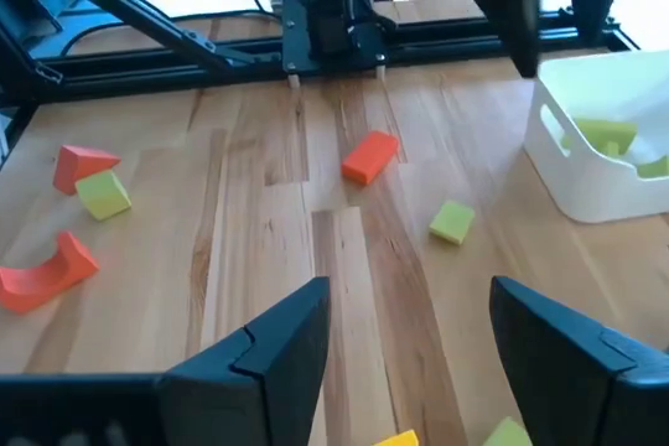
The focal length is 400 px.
Edge to edge, how wide is the red block near (x=371, y=156)? 34 mm.
Check whether the yellow-green block near (x=100, y=190) measures more than 48 mm from side to side. Reply YES or NO. NO.
More than 42 mm wide: is that true of the light green block near (x=450, y=224)? Reply YES or NO. NO.
How far does the yellow-green block near (x=100, y=190) lie from the point of view of this shot? 360 mm.
How far does the camera sit from the light green block near (x=450, y=224)? 340 mm.
